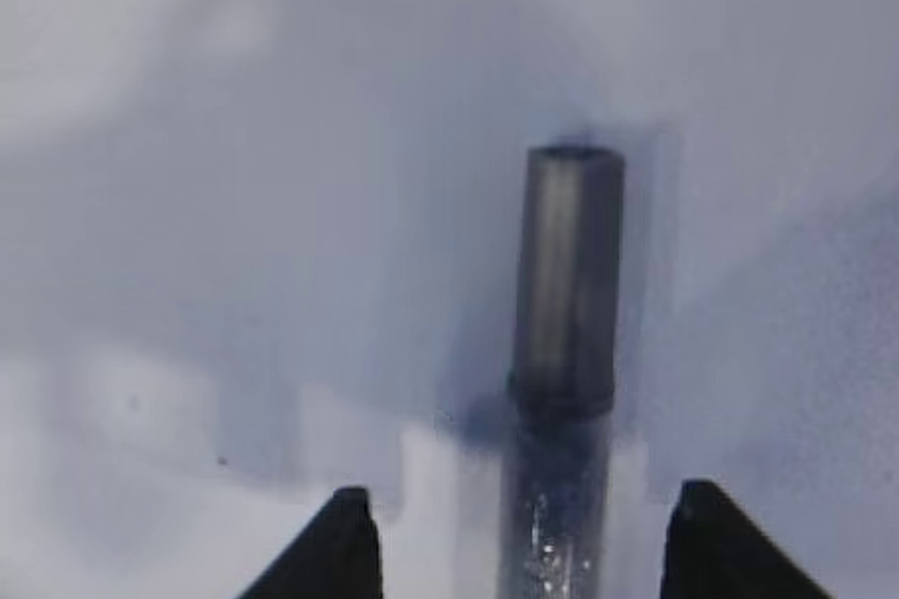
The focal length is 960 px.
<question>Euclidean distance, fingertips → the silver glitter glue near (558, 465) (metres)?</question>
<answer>0.008 metres</answer>
